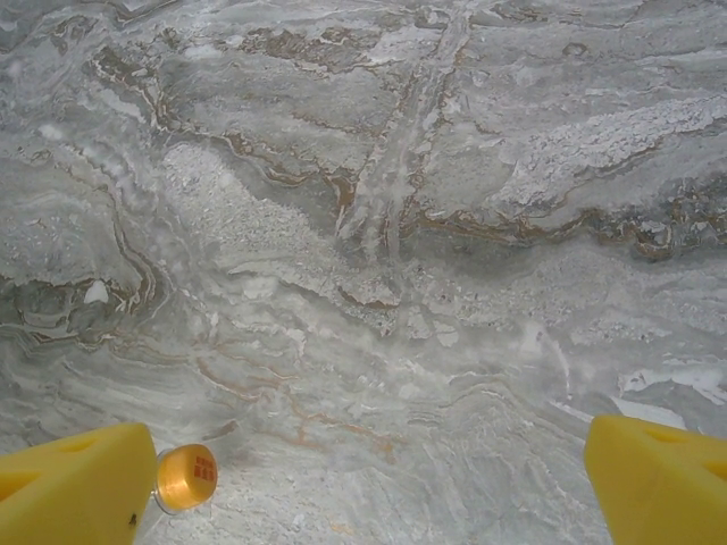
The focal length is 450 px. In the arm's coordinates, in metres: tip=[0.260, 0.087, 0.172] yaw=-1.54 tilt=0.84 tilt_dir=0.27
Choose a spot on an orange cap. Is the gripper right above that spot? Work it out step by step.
Orange cap: pixel (185, 477)
Where the gripper would land: (445, 441)
Gap right in the picture ≈ -0.123 m
Gap up in the picture ≈ -0.014 m
Picture right, in the arm's axes = (cos(yaw), sin(yaw)) = (cos(-1.54), sin(-1.54)) = (0.031, -1.000)
Picture up, in the arm's axes = (-sin(yaw), cos(yaw)) = (1.000, 0.031)
Move = gap right × picture right + gap up × picture up = -0.123 × (0.031, -1.000) + (-0.014) × (1.000, 0.031) = (-0.018, 0.123) m
Target = tip + move = (0.260, 0.087) + (-0.018, 0.123) = (0.242, 0.210) m
Distance to move = √((-0.018)² + 0.123²) = 0.124 m
Lined up (within 0.02 m)? 0.124 ≥ 0.02, so no
